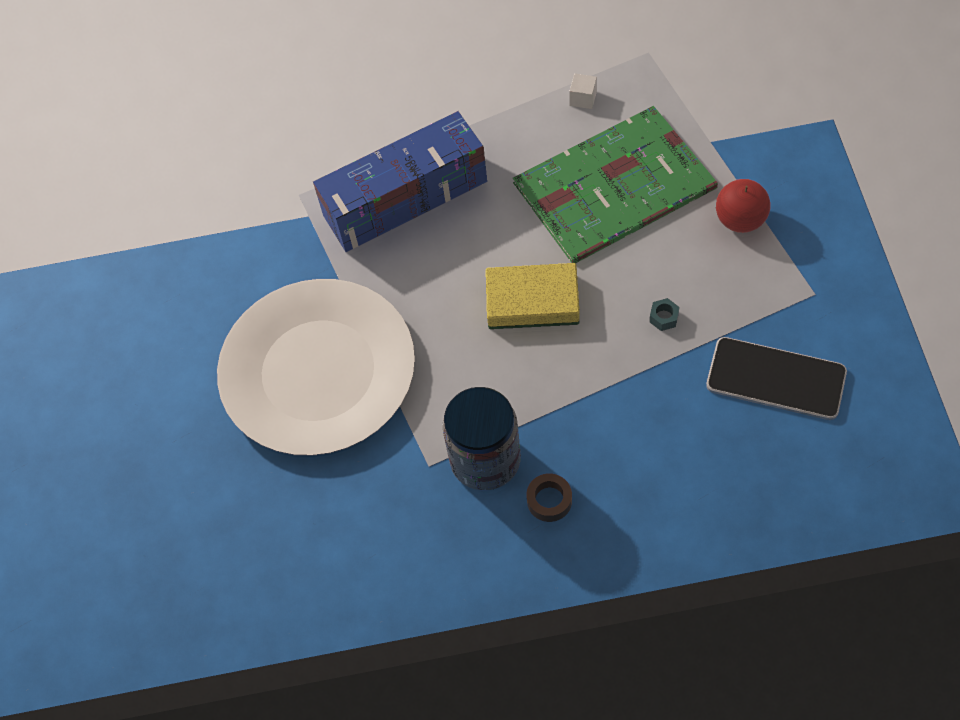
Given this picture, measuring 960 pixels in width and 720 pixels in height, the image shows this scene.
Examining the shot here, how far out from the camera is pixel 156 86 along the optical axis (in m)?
3.018

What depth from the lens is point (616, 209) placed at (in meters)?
1.645

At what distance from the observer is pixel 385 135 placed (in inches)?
114.46

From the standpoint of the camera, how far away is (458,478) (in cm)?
148.7

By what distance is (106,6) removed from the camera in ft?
10.318

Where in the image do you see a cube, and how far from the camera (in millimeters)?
[583, 91], 1711 millimeters

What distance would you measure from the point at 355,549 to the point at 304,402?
194 millimetres

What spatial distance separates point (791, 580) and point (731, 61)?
211.4cm

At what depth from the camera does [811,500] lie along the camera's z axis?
4.794 ft

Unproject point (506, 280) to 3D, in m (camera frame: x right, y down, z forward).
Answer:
(0.032, -0.096, 1.587)

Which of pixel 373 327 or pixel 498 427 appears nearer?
pixel 498 427

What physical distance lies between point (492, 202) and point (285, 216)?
4.037ft

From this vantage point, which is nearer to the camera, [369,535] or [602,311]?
[369,535]

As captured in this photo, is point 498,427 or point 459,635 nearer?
point 459,635

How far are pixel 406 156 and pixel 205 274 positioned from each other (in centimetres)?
29.3

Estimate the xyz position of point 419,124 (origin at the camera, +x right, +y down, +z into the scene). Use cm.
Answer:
(-13.4, -52.0, 291.5)

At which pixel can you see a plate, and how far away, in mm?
(315, 366), 1577 mm

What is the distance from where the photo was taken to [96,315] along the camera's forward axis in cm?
163.8

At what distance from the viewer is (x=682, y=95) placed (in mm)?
2904
